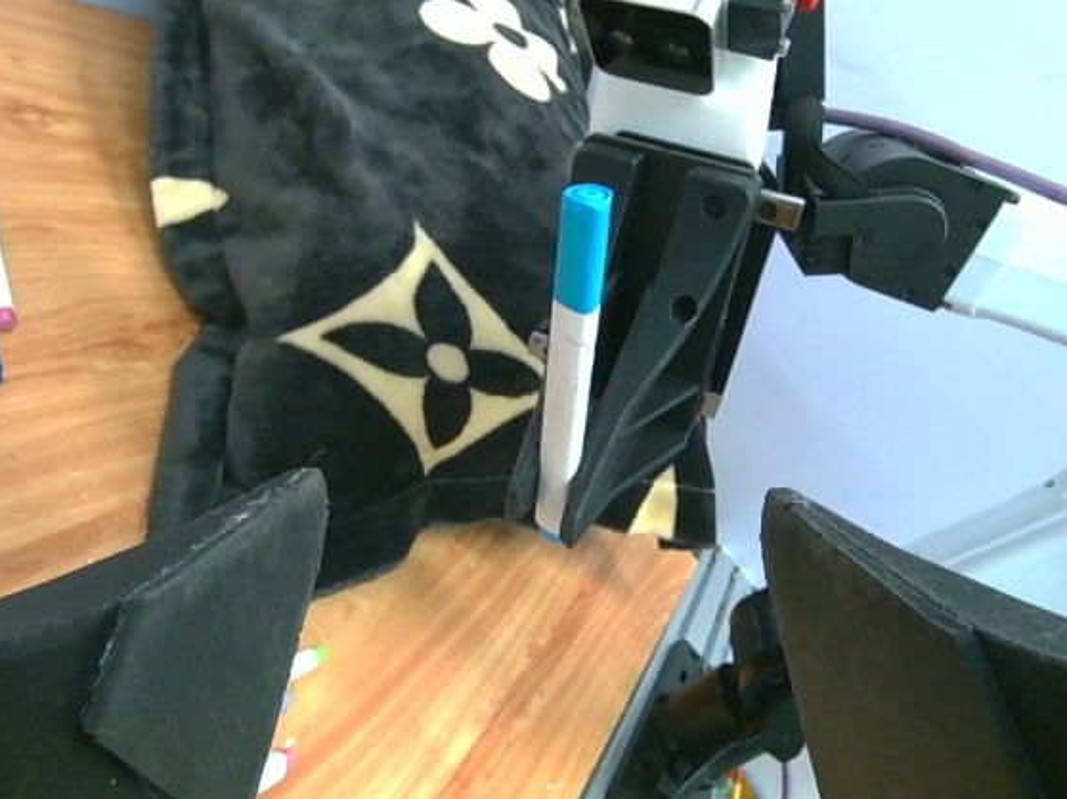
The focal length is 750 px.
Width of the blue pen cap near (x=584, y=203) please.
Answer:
approx. 0.012 metres
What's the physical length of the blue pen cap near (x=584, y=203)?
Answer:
approx. 0.031 metres
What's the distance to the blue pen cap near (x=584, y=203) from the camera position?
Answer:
approx. 0.175 metres
